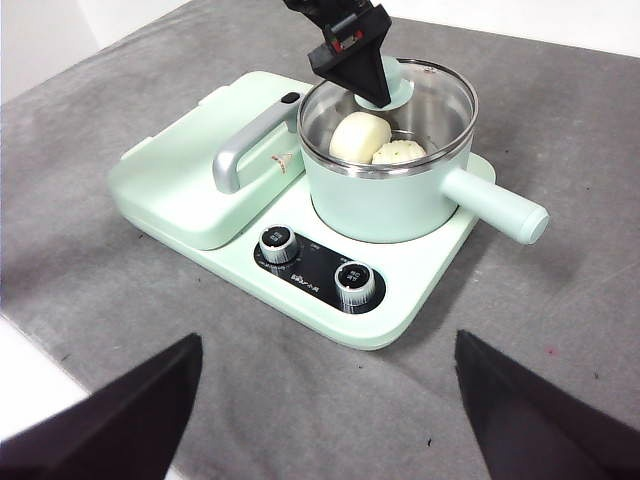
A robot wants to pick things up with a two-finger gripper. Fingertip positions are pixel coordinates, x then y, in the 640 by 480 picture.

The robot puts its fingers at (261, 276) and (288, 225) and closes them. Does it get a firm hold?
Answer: No

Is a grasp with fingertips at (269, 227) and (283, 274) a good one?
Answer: Yes

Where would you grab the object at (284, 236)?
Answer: [[252, 240], [298, 267]]

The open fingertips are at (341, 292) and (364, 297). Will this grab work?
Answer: No

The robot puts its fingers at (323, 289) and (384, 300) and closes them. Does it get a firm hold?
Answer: Yes

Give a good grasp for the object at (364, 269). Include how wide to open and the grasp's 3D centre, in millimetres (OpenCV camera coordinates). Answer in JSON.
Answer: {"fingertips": [[323, 289], [386, 283]], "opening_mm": 53, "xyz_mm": [23, 41, 381]}

